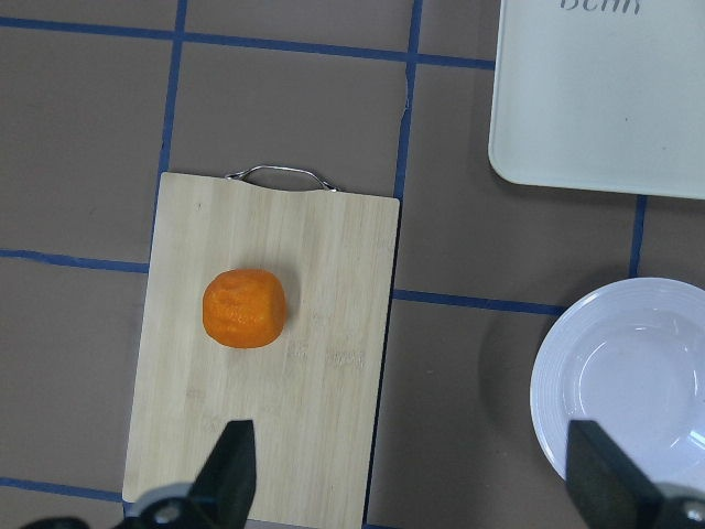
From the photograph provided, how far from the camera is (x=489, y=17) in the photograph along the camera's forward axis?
0.511 m

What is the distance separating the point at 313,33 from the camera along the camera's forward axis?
1.697 feet

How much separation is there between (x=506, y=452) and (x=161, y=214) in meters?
0.423

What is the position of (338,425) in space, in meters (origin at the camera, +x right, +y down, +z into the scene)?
(-0.019, 0.163, 0.511)

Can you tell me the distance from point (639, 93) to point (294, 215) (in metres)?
0.364

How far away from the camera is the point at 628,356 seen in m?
0.503

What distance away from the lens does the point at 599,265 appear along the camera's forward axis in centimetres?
50.9

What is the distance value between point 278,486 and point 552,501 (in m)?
0.276

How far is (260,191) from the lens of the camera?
0.514 meters

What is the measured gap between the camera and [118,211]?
52.4cm

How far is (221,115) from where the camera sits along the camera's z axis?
520 mm

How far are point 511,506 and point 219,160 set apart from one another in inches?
18.01

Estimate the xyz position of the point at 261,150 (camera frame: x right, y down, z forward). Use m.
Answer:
(-0.097, -0.115, 0.518)

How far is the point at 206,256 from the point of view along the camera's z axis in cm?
51.6

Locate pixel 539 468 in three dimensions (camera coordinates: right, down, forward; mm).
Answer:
(182, 206, 511)

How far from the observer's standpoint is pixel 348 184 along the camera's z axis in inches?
20.29

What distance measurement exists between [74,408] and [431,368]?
0.370 m

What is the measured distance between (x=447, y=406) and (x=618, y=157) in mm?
301
